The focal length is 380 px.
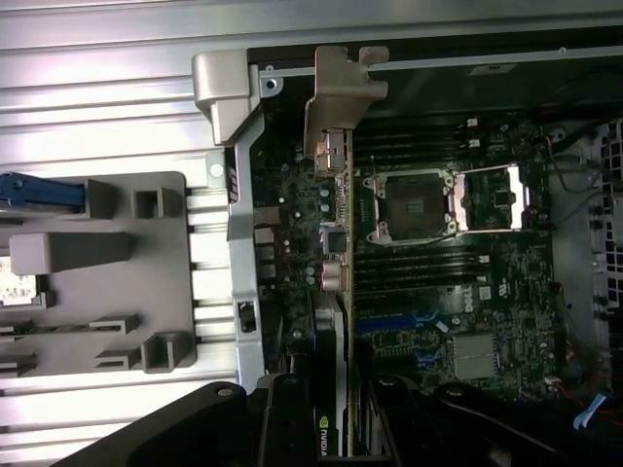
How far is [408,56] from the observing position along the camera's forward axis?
9.52 inches

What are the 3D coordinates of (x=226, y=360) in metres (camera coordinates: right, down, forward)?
(-0.090, 0.131, 0.409)

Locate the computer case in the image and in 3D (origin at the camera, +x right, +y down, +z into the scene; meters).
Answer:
(235, 185), at (-0.050, -0.035, 0.255)

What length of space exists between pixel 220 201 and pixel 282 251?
0.088 meters

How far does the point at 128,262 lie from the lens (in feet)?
1.318

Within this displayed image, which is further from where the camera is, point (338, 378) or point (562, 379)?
point (562, 379)

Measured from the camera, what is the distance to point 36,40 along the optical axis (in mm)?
401

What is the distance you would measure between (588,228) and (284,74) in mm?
372

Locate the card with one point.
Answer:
[333,263]

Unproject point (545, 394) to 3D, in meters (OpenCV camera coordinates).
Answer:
(0.248, 0.165, 0.400)

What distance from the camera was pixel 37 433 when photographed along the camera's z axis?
0.411 m

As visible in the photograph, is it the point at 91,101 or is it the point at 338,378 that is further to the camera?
the point at 91,101

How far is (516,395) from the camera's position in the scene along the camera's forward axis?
399mm

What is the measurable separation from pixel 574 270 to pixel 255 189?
0.352 m

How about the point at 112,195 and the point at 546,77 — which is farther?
the point at 112,195

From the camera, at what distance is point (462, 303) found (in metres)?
0.396

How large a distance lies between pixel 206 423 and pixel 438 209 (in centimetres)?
34.5

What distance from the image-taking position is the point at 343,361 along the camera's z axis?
0.137 meters

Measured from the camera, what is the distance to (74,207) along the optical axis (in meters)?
0.352
